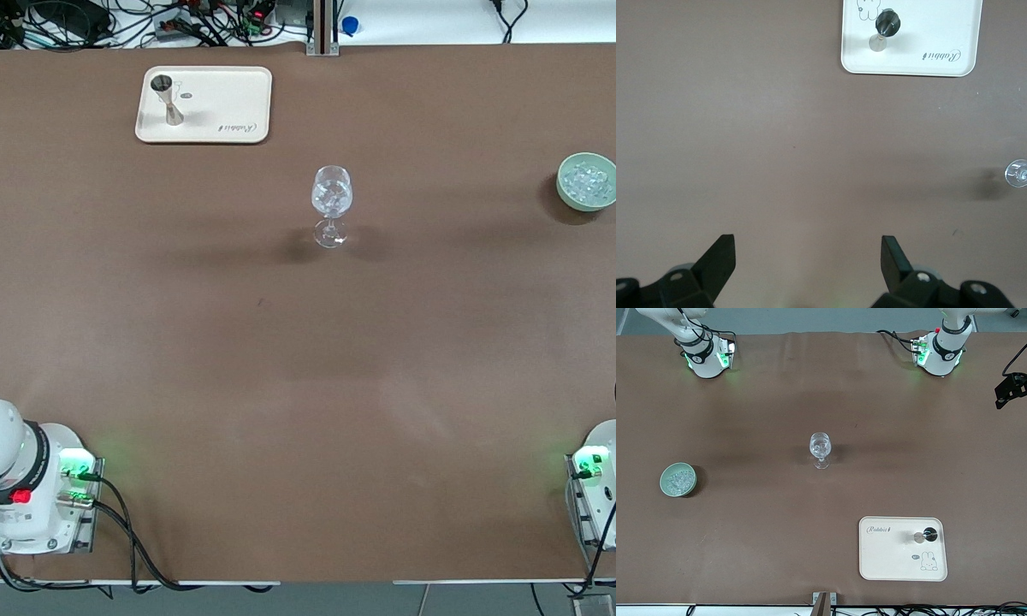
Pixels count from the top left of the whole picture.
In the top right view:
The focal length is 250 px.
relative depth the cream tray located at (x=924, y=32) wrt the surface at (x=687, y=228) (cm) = -8.9
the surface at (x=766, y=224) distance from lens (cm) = 64.9
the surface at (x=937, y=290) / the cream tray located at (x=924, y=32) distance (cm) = 61.1
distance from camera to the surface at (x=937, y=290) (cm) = 9.8
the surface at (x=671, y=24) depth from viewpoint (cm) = 58.9
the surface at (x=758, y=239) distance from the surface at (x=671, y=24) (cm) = 57.4
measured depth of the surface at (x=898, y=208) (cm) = 63.1
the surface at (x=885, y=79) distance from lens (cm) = 58.9
